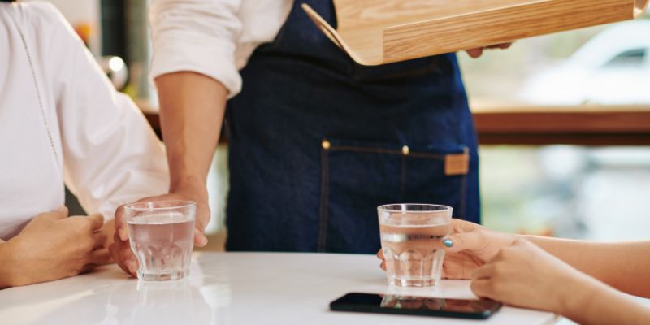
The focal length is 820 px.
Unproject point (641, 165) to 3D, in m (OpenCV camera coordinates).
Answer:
(1.09, 0.01, 2.83)

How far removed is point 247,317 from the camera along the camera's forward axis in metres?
0.85

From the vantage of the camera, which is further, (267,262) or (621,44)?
(621,44)

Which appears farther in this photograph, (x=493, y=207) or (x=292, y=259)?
(x=493, y=207)

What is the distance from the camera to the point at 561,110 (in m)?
2.60

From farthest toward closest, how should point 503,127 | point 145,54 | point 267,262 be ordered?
1. point 145,54
2. point 503,127
3. point 267,262

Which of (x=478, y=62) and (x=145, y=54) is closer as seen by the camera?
(x=478, y=62)

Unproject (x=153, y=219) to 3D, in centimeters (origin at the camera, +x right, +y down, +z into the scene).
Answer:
(-22, 7, 105)

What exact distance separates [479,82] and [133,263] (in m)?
2.82

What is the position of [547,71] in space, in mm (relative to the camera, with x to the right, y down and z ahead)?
(972, -396, 3576)

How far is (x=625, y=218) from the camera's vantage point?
2.97 m

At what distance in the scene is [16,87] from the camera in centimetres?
134

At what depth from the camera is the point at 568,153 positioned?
288 centimetres

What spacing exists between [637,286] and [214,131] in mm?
747

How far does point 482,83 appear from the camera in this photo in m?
3.70

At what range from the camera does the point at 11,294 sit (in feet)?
3.38

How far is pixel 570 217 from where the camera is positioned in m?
3.11

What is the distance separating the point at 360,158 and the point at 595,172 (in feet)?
5.16

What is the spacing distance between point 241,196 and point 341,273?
60 centimetres

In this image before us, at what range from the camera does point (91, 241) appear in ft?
3.84

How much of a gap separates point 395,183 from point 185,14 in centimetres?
52

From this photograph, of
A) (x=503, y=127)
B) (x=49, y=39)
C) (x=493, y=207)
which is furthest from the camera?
(x=493, y=207)

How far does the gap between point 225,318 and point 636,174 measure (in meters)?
2.34
